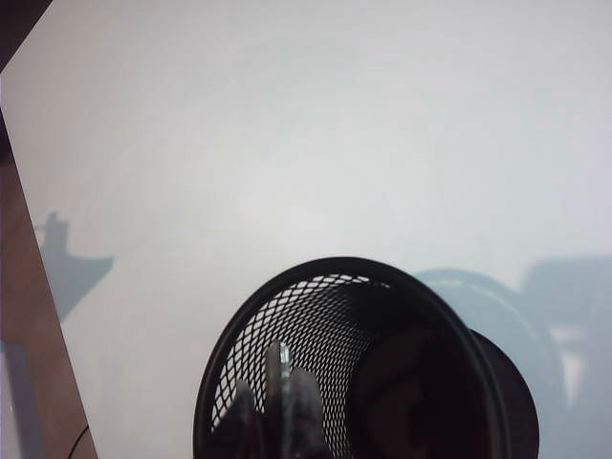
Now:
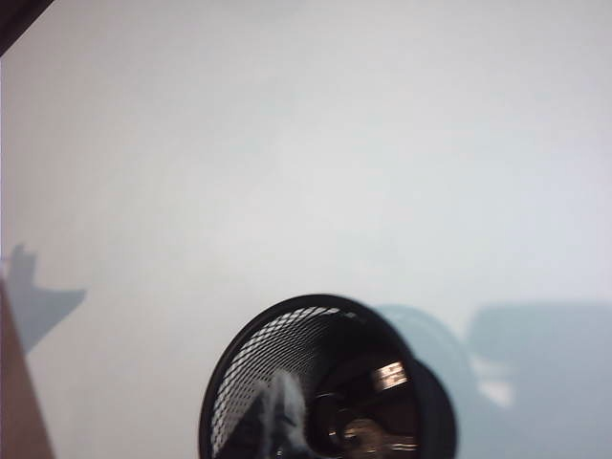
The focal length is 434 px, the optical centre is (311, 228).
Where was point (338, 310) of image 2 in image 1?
[366, 279]
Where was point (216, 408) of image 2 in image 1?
[220, 400]
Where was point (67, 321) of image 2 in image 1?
[97, 290]
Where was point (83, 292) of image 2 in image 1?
[111, 260]
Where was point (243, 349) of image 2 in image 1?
[251, 327]
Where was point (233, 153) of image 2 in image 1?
[257, 99]
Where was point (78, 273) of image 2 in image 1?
[106, 240]
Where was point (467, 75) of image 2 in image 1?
out of view
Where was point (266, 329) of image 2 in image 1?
[278, 302]
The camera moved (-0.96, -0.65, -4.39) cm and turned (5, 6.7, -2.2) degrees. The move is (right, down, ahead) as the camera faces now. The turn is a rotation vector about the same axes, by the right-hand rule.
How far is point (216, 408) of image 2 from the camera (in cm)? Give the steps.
In image 1: (220, 400)
Lens distortion: small
Without the rotation = (220, 400) rotated by (-5, -6.7, 2.2) degrees = (153, 447)
Shift in x = 153 - 216 = -63 px
Pixels from centre = 153 - 311 = -158 px
Depth = (focal length × move right - pixels from centre × move ahead) / shift = (434 × (-0.96) - (-158) × (-4.39)) / (-63) = (-416.64 - 693.62) / (-63) = -1110.26 / (-63) = 17.6 cm
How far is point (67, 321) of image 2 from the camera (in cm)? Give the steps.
In image 1: (97, 290)
Lens distortion: small
Without the rotation = (97, 290) rotated by (-5, -6.7, 2.2) degrees = (22, 325)
Shift in x = 22 - 67 = -45 px
Pixels from centre = 22 - 311 = -289 px
Depth = (focal length × move right - pixels from centre × move ahead) / shift = (434 × (-0.96) - (-289) × (-4.39)) / (-45) = (-416.64 - 1268.71) / (-45) = -1685.35 / (-45) = 37.5 cm
